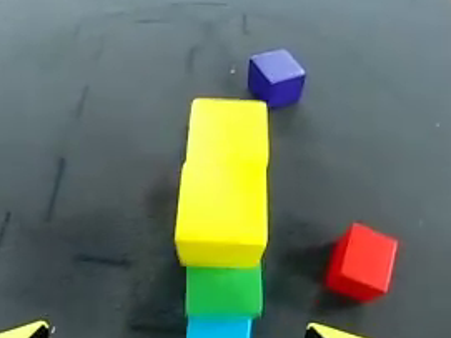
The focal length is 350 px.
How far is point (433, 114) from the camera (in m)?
0.24
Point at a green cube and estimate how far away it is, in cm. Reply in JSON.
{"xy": [217, 292], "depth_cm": 13.6}
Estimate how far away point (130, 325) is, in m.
0.19
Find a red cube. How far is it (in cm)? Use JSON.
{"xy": [365, 255], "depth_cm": 16.5}
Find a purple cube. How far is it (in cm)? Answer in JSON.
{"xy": [277, 75], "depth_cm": 22.4}
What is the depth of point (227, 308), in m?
0.13
